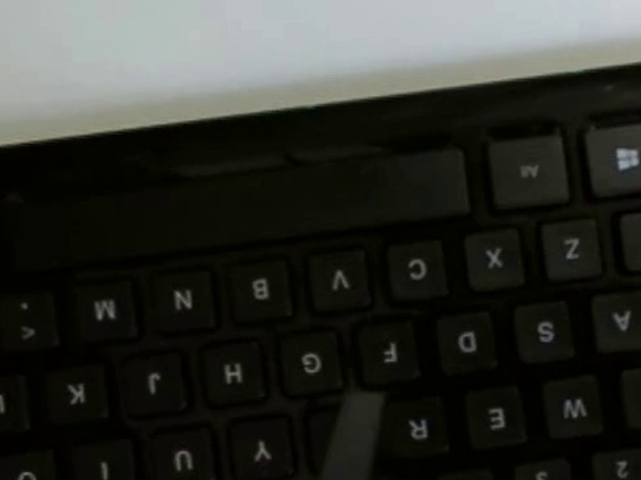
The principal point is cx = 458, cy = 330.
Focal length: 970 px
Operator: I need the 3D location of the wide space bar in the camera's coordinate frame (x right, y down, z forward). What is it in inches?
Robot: (-0.5, -1.3, 9.2)
